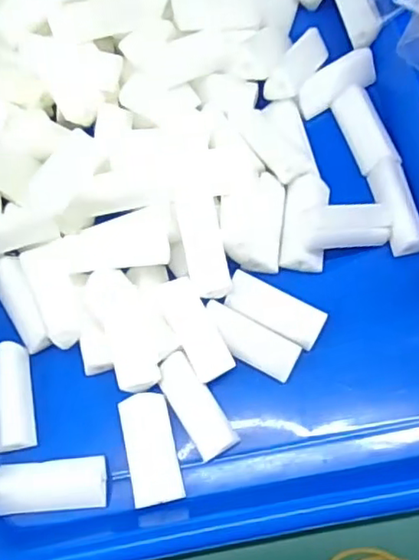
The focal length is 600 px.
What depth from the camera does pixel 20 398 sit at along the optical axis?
0.263 m

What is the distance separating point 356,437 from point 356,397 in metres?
0.018

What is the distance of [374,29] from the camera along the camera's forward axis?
32.8 centimetres

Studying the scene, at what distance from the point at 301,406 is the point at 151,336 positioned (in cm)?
7.3

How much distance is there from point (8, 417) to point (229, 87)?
19.6 cm

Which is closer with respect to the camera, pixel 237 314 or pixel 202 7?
pixel 237 314

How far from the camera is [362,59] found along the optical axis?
12.76 inches

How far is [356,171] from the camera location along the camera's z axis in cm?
31.3

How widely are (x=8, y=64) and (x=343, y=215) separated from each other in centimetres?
17.8

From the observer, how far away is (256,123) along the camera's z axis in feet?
1.027

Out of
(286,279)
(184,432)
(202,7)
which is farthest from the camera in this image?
(202,7)

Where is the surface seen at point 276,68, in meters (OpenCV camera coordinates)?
(0.033, -0.104, 0.309)

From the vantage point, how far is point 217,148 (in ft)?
0.994

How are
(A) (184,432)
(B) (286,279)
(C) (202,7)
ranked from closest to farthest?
(A) (184,432) < (B) (286,279) < (C) (202,7)

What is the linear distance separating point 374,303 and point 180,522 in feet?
0.434

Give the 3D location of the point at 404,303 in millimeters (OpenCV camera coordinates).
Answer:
(91, 11, 282)

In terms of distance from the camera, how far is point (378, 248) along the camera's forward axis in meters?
0.294

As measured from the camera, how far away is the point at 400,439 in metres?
0.257

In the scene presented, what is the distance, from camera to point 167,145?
29.8 cm

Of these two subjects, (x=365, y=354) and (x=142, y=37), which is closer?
(x=365, y=354)

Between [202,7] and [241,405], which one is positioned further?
[202,7]

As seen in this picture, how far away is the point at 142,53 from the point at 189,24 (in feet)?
0.095

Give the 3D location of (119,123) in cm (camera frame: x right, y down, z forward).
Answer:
(-4.3, -7.3, 29.4)
